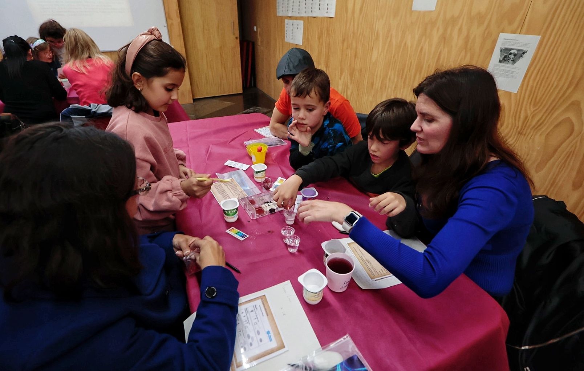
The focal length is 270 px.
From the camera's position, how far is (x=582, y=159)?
1.48 metres

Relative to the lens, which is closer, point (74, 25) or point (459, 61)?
point (459, 61)

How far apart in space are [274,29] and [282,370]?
545 centimetres

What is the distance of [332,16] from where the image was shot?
3.30 metres

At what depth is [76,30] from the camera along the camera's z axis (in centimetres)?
278

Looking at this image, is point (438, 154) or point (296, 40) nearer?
point (438, 154)

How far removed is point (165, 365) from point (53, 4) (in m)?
6.20

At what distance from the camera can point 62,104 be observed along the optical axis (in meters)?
3.32

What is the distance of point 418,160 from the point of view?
59.1 inches

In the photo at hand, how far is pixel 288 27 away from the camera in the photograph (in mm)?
4391

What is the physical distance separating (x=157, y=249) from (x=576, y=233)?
5.50 feet

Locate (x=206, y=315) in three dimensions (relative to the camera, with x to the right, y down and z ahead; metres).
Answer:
(-0.24, 0.37, 0.76)

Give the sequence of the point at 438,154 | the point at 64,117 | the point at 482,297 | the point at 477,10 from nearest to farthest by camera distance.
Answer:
the point at 482,297 < the point at 438,154 < the point at 477,10 < the point at 64,117

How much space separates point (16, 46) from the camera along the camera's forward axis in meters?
2.69

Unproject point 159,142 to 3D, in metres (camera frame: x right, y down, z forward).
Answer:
(-0.70, -0.23, 1.42)

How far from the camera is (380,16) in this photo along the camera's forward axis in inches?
102

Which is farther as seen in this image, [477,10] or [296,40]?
[296,40]

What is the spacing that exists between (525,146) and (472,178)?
4.00ft

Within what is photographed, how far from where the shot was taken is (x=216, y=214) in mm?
1303

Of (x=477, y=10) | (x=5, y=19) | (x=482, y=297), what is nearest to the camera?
(x=482, y=297)

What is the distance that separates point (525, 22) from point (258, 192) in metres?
1.90

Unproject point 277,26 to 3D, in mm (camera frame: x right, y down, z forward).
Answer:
(-265, -2856, 4820)

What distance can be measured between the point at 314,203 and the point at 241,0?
700 centimetres
